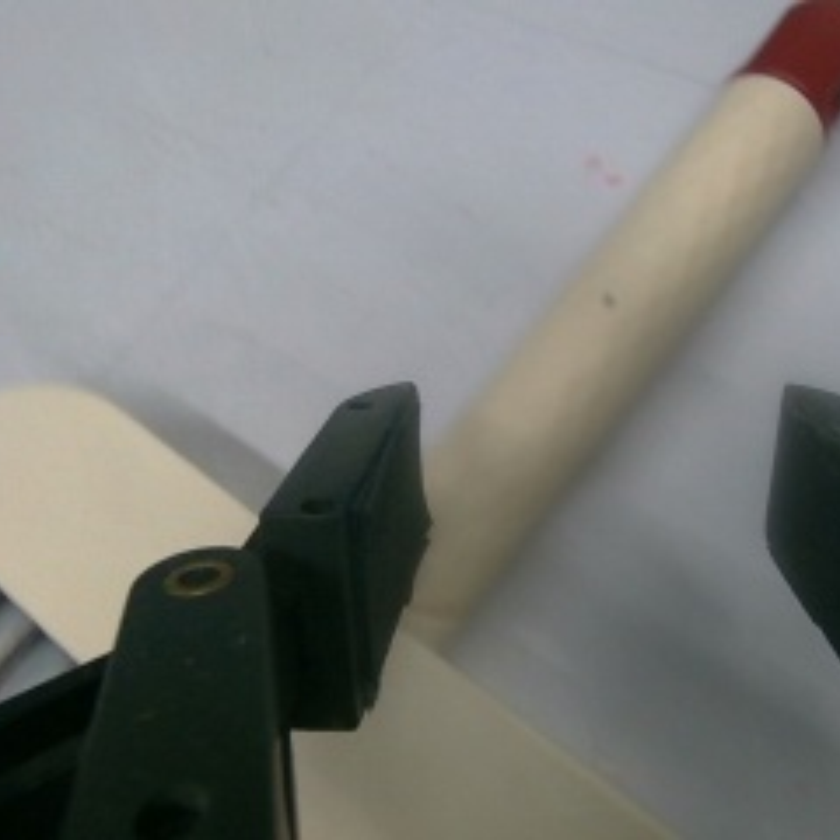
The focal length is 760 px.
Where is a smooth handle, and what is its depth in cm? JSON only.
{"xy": [631, 316], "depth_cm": 13.3}
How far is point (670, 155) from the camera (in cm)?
16.3
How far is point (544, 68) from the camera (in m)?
0.18
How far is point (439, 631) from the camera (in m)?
0.12
